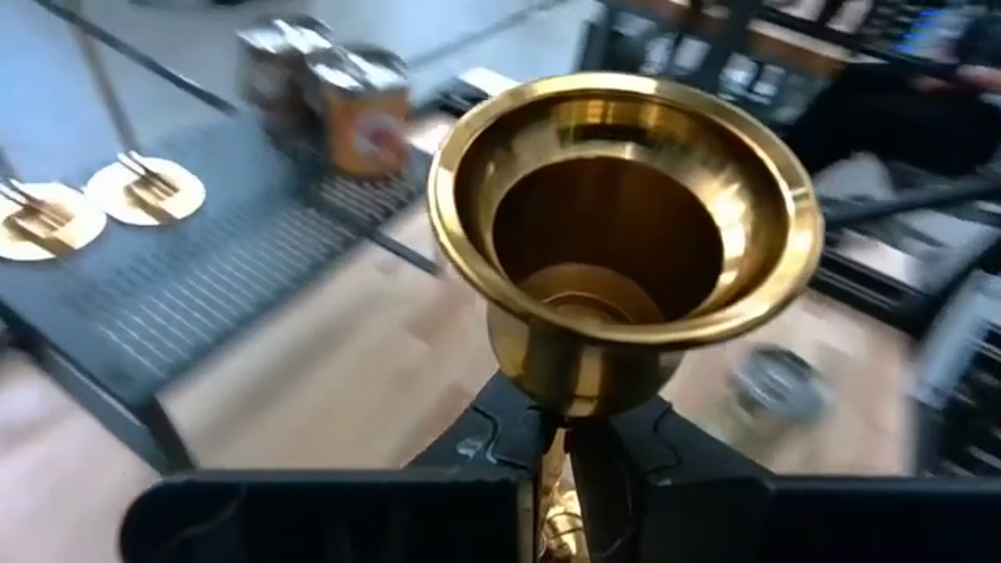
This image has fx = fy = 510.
Q: From this photo, how wide is the metal tin at pixel column 363, row 86? I need it in cm.
A: approx. 7.3 cm
Q: What is the true length of the metal tin at pixel column 363, row 86, not its size in pixels? I need it in cm.
A: approx. 10.9 cm
Q: Depth reading at the metal tin at pixel column 363, row 86? I need it in cm.
A: approx. 39.5 cm
